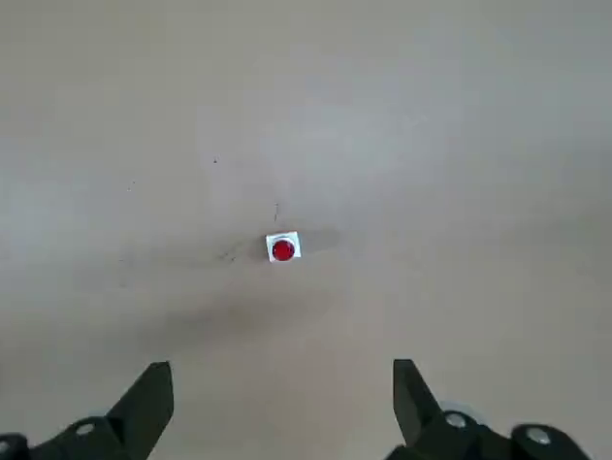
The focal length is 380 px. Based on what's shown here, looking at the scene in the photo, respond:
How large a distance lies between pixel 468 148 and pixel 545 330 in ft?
0.91

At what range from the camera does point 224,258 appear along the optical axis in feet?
1.60

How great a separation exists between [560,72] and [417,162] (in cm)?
21.9

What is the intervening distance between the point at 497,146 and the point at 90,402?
64.0cm

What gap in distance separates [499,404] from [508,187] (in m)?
0.31

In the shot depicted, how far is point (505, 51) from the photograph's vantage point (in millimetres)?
478

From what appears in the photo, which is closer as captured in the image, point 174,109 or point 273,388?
point 174,109

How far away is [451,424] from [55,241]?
526mm

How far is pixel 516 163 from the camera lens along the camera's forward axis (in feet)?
1.62

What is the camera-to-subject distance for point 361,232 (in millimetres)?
493

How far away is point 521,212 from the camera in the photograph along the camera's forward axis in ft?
1.64

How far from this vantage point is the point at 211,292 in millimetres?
493

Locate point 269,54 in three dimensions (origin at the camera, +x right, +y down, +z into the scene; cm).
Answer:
(-4.6, -21.7, 46.5)

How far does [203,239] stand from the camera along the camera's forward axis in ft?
1.59

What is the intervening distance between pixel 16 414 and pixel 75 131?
38.4 cm

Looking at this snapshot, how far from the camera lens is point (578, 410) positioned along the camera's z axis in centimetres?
53.5

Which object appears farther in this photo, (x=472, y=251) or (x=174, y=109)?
(x=472, y=251)

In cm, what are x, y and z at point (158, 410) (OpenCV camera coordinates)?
(-5.1, 6.3, 12.9)

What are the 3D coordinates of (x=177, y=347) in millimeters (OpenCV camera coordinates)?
(-171, 158, 499)

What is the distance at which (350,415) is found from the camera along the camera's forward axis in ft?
1.71
